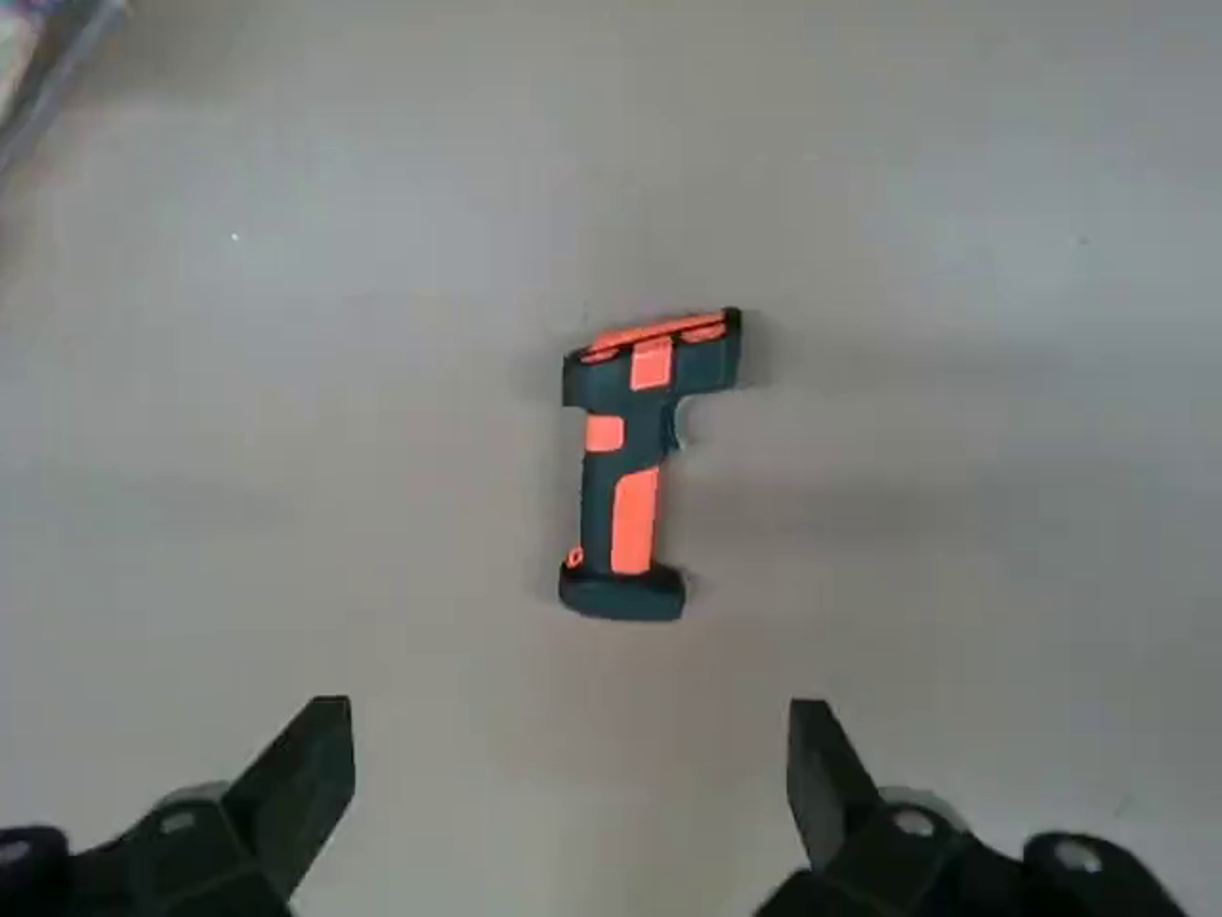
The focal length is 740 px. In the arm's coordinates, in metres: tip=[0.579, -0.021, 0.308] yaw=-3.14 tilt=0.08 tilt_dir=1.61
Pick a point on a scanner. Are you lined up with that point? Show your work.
Scanner: pixel (631, 459)
Where the gripper would land: (606, 460)
Error right in the picture ~ 0.014 m
Error up in the picture ~ 0.000 m
Picture right, in the arm's axes = (cos(yaw), sin(yaw)) = (cos(-3.14), sin(-3.14)) = (-1.000, -0.002)
Picture up, in the arm's axes = (-sin(yaw), cos(yaw)) = (0.002, -1.000)
Move = error right * picture right + error up * picture up = 0.014 * (-1.000, -0.002) + 0.000 * (0.002, -1.000) = (-0.014, 0.000) m
New position = tip + move = (0.579, -0.021) + (-0.014, 0.000) = (0.565, -0.021) m
Length of the move = sqrt((-0.014)**2 + 0.000**2) = 0.014 m
Lined up (within 0.02 m)? 0.014 < 0.02, so yes
